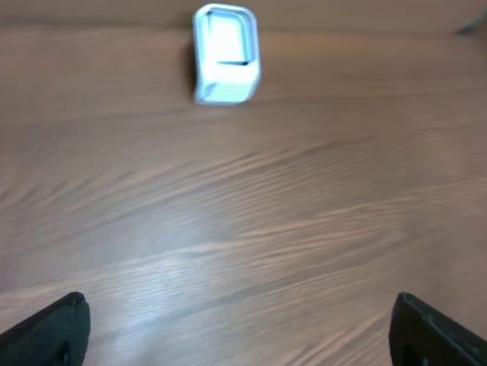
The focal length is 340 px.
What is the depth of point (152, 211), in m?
0.448
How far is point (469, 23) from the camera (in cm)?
86.3
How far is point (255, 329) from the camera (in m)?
0.431
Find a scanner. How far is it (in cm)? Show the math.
Pixel: (227, 55)
Opposite edges: (195, 54), (259, 53)
Size in the image = sqrt((259 - 195)^2 + (54 - 53)^2) = 64 px
True size: about 9.8 cm
Depth = focal length * true size / size in the image = 340 * 9.8 / 64 = 52.1 cm
